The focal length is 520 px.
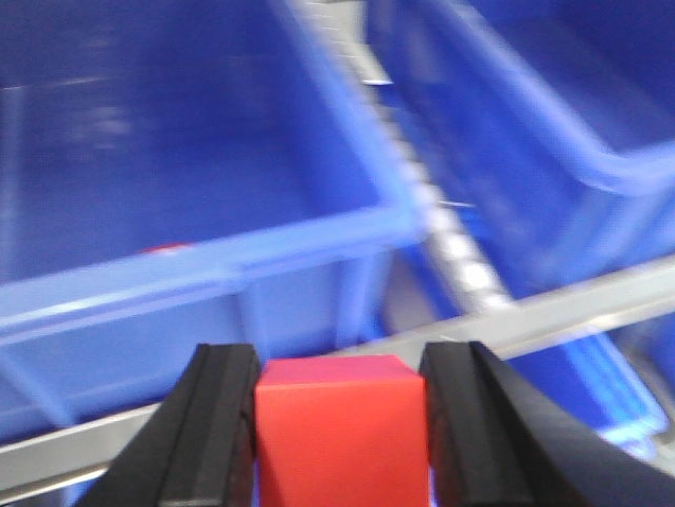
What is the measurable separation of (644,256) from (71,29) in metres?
0.633

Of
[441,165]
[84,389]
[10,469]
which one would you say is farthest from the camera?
[441,165]

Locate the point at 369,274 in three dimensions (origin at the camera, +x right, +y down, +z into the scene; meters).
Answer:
(0.021, 0.013, 0.338)

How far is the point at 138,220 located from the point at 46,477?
0.750ft

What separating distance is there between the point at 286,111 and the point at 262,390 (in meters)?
0.433

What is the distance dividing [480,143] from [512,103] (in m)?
0.073

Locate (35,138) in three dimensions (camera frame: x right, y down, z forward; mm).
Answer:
(-328, -126, 571)

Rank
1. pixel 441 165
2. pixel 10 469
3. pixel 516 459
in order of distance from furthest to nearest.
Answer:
pixel 441 165
pixel 10 469
pixel 516 459

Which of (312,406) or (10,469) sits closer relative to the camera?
(312,406)

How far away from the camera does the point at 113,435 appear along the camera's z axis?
14.80 inches

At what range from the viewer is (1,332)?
0.248m

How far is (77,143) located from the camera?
0.570 metres

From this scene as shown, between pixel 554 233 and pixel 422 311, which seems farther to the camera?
pixel 422 311

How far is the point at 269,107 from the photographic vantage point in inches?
22.23

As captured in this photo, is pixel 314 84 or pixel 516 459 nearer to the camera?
pixel 516 459

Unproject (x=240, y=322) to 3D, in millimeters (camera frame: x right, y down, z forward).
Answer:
(-62, 44, 334)

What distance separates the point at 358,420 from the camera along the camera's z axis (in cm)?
10.0

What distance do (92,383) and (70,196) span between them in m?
0.255

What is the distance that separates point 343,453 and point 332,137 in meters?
0.312

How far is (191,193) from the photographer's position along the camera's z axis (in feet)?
1.738

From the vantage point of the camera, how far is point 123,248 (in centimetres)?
48.2

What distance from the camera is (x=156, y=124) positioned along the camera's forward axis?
595 millimetres

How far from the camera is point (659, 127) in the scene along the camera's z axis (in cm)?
60.6
